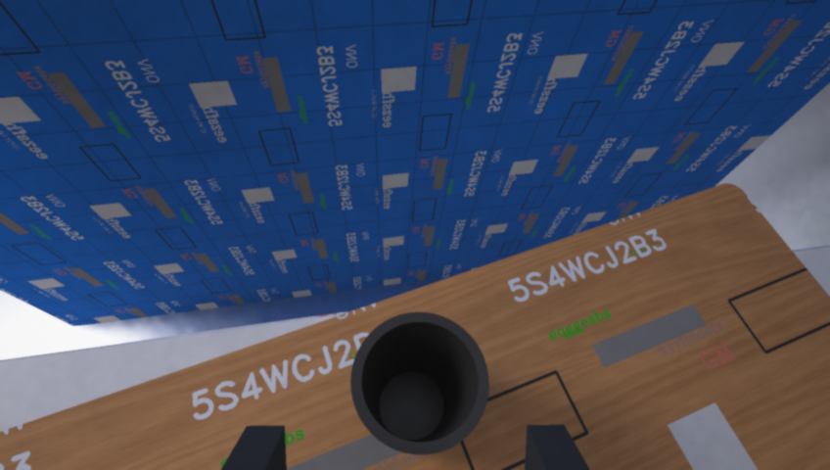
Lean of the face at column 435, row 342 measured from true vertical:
5°
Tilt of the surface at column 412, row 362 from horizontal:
85°
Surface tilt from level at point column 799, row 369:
0°
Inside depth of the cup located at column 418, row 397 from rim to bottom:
6.5cm
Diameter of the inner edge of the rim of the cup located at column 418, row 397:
4.2cm
